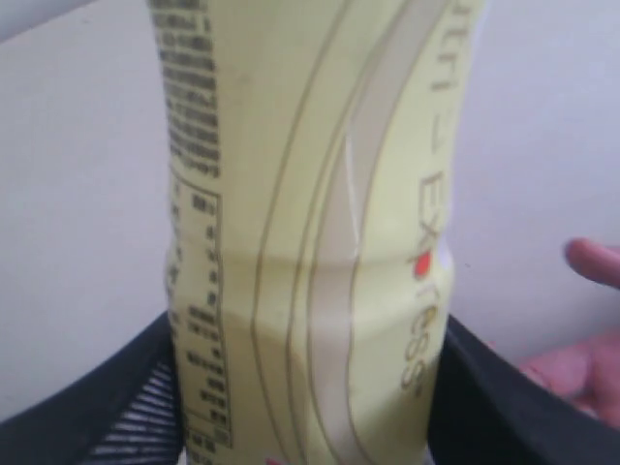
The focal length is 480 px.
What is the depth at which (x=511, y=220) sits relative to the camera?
0.305 meters

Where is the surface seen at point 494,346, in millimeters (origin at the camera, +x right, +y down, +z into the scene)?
(115, 84, 297)

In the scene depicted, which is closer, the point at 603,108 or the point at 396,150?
the point at 396,150

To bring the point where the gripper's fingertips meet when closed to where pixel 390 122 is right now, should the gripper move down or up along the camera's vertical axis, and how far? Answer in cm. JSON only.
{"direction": "up", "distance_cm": 4.4}

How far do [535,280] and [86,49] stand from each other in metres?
0.340

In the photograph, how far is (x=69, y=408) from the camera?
7.1 centimetres

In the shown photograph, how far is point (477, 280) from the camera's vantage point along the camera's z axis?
0.302 m

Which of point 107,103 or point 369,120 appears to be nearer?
point 369,120

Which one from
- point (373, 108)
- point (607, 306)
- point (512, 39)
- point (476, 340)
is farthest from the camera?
point (512, 39)

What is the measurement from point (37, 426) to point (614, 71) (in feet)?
1.183

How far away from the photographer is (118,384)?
3.08 inches

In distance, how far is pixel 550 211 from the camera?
30.4 cm

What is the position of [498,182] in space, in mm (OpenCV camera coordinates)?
(122, -18, 308)

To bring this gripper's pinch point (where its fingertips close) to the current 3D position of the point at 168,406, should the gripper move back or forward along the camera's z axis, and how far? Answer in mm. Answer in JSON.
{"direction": "back", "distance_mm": 30}

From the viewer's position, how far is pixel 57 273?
0.322m

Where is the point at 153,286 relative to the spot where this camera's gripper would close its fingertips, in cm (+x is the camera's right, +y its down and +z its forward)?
(-10.4, 1.8, 19.6)

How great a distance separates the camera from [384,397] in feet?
0.268

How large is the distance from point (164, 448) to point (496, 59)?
0.310 metres

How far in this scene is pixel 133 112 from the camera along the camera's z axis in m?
0.332

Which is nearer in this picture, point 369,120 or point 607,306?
point 369,120

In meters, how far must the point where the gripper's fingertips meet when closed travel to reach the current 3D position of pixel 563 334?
0.237

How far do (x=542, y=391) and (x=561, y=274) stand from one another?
0.248 meters

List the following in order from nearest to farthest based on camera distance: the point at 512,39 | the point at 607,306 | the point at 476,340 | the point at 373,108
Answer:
1. the point at 373,108
2. the point at 476,340
3. the point at 607,306
4. the point at 512,39

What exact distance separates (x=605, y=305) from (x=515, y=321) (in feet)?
0.179

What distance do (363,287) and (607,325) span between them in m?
0.287

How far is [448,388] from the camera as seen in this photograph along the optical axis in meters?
0.093

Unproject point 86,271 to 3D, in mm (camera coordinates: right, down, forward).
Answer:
(-148, 41, 321)
